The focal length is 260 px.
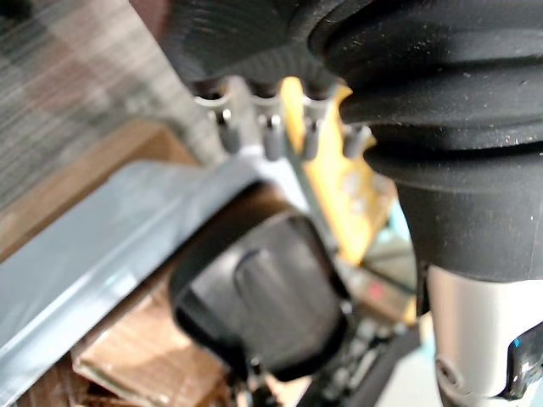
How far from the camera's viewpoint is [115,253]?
19.6 cm

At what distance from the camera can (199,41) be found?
7.0 centimetres

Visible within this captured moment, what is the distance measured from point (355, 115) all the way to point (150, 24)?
0.061 metres

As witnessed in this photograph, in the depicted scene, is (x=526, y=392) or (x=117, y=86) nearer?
(x=526, y=392)

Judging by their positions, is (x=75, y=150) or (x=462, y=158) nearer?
(x=462, y=158)

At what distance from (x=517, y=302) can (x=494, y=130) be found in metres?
0.050

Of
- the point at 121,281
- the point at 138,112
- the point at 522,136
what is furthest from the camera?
the point at 138,112

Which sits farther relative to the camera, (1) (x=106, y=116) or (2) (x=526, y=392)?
(1) (x=106, y=116)

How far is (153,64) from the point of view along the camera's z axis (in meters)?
0.575

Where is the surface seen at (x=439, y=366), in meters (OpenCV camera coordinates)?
(0.088, 0.085, 0.142)

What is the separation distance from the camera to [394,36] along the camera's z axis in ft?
0.149

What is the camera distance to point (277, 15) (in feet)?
0.195

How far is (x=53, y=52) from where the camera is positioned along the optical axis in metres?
0.461

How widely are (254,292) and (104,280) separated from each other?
115 mm

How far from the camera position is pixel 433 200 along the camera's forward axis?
0.063 meters

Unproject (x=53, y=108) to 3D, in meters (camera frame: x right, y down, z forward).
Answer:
(-0.426, -0.195, 0.485)

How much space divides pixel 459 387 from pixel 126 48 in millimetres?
714

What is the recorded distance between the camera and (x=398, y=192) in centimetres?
7.4

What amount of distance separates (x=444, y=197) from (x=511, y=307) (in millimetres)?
39

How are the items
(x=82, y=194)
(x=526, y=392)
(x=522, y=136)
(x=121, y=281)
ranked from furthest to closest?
1. (x=82, y=194)
2. (x=121, y=281)
3. (x=526, y=392)
4. (x=522, y=136)

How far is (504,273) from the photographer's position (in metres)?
0.065

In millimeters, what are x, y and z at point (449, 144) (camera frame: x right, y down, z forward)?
(34, -13, 52)

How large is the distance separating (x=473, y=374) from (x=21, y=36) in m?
0.716
